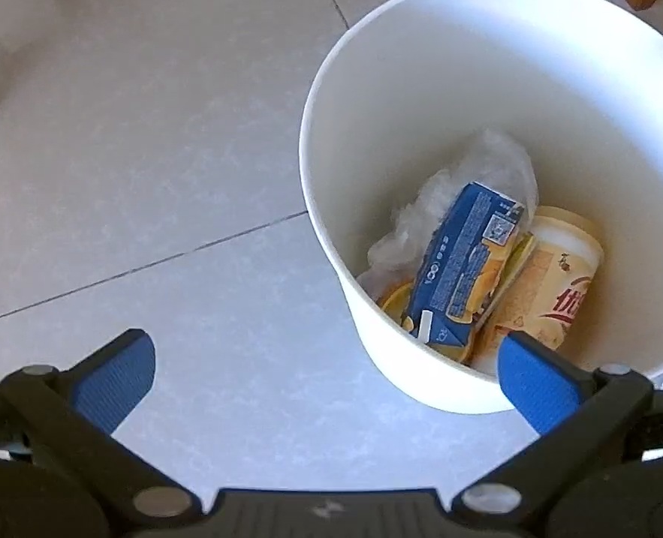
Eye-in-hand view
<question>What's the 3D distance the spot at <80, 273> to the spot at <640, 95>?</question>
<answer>Around 508 millimetres.</answer>
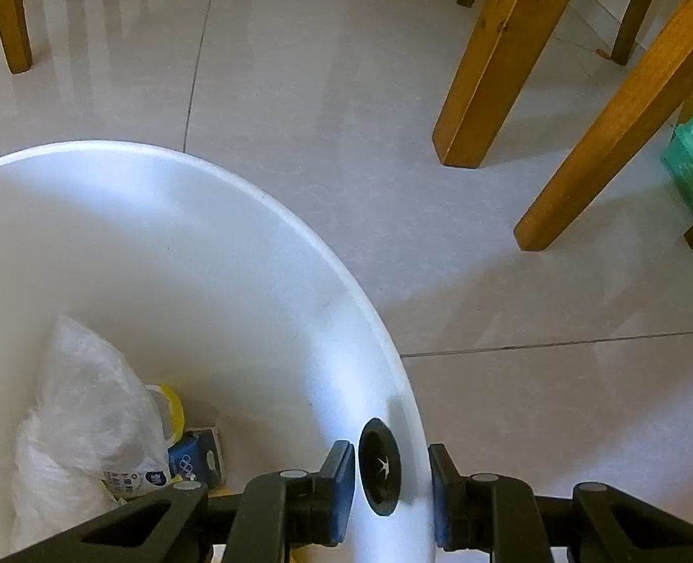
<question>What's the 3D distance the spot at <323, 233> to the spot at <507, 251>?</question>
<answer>Around 212 millimetres.</answer>
